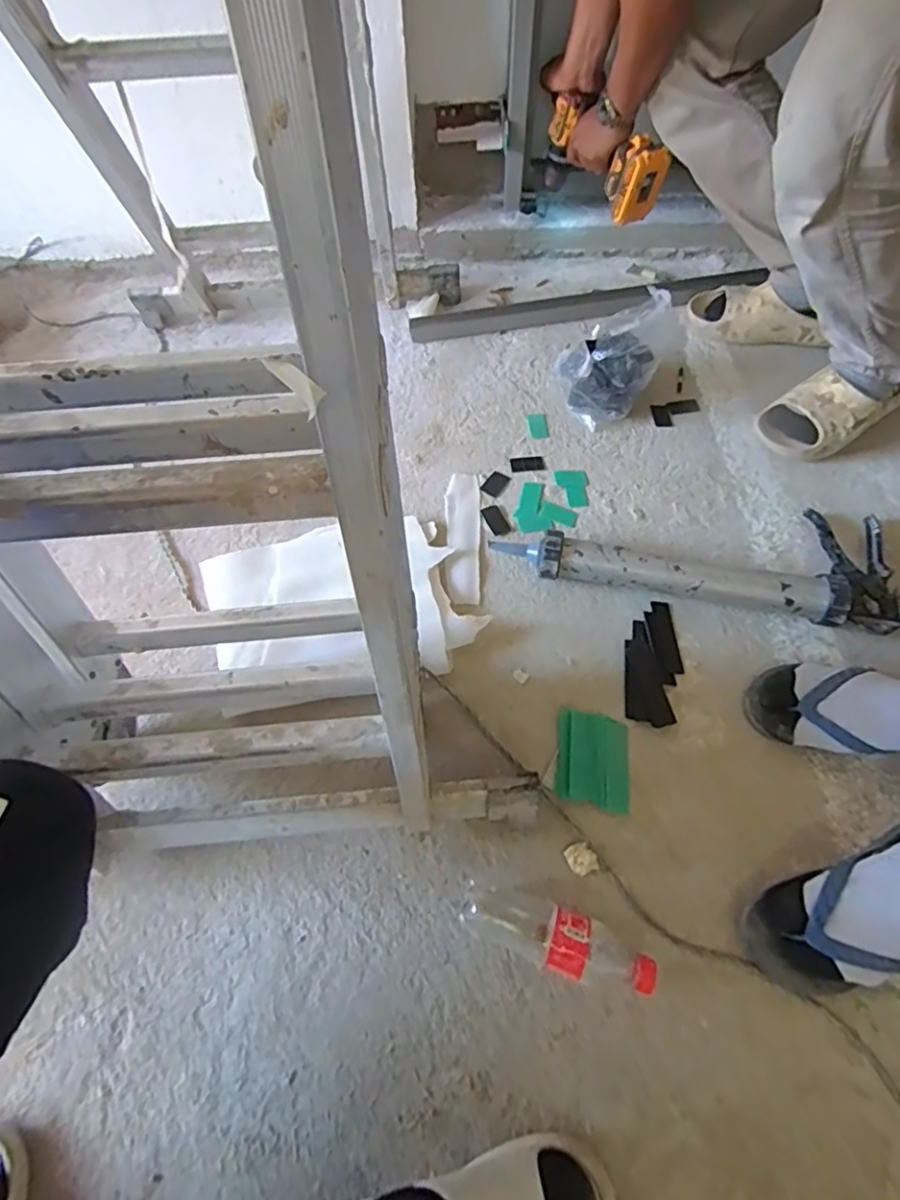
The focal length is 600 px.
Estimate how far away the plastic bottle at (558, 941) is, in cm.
60.0
